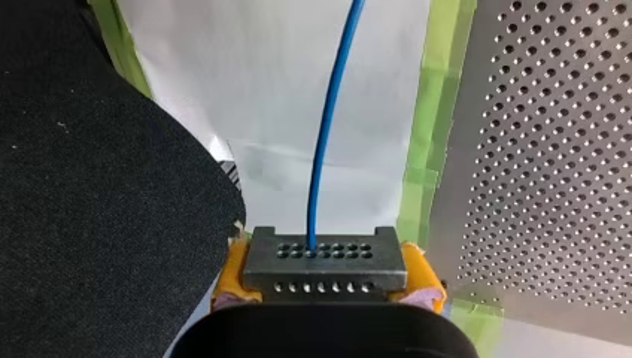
the depth at the surface at (406, 143)?
Answer:
53.2 cm
Of the two, the surface at (67, 284) and the surface at (163, 75), which one is farther back?
Answer:
the surface at (163, 75)
Range to the surface at (447, 44)?
Answer:
44.1 cm
Does the surface at (142, 300) sit beyond the 100 cm mark from the camera? True or false?
Answer:
false
For this image, determine the depth of the surface at (543, 170).
Answer:
48.8 cm
Report the point-to-point distance between the surface at (67, 284) and the surface at (406, 143).
Answer:
41.6 cm
Can you tell how far the surface at (73, 240) is from the camera?
Answer:
51.7 cm
Please estimate how far the surface at (543, 170) lies from the surface at (73, 240).
Answer:
53.1 cm
